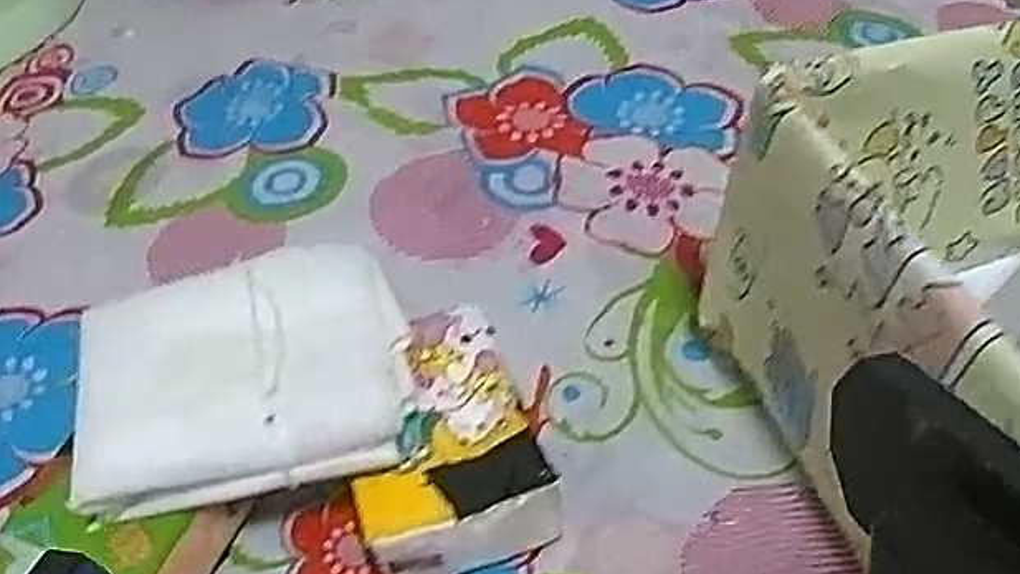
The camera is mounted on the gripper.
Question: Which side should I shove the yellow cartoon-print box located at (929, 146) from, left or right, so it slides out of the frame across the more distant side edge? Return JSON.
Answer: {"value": "right"}

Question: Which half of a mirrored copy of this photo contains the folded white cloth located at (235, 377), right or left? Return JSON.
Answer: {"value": "right"}

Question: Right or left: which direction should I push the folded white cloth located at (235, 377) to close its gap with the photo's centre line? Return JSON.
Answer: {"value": "right"}

